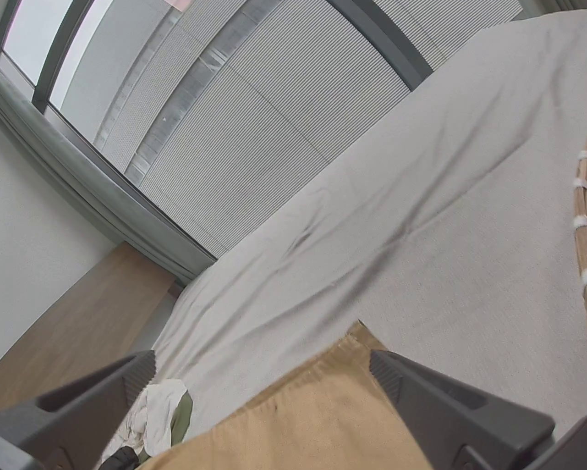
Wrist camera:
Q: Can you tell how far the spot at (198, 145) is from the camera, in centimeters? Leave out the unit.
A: 106.3
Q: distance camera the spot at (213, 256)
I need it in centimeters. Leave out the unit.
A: 129.1
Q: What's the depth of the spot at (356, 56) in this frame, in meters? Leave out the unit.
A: 0.875
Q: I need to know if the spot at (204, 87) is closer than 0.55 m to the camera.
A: Nope
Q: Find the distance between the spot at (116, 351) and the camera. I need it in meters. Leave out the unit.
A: 0.791
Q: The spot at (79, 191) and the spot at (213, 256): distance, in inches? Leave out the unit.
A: 34.4
